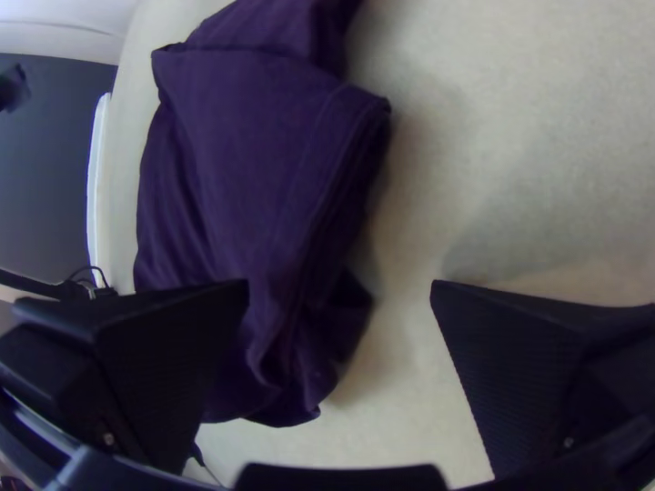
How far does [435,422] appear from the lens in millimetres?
125

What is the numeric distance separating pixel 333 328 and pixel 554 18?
16.2 centimetres

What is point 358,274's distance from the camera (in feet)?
0.47

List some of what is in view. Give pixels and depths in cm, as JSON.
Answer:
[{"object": "shirt", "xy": [250, 163], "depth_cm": 13.0}]

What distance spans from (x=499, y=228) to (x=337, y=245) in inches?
2.49

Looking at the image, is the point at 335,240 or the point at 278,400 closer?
the point at 335,240

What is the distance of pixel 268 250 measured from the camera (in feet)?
0.42

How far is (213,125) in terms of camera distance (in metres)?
0.15

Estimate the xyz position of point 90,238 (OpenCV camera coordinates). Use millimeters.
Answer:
(-912, 6, 949)

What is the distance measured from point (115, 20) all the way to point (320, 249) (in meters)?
1.07

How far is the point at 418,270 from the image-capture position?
125 mm

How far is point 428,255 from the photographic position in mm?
121

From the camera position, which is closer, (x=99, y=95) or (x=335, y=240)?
(x=335, y=240)

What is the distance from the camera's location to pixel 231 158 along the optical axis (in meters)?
0.14

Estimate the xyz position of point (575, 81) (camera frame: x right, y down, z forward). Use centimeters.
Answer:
(8.7, -5.5, 7.2)

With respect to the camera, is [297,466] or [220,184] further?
[297,466]

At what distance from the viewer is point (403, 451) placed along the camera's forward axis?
0.452 ft

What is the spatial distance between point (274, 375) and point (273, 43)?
164mm
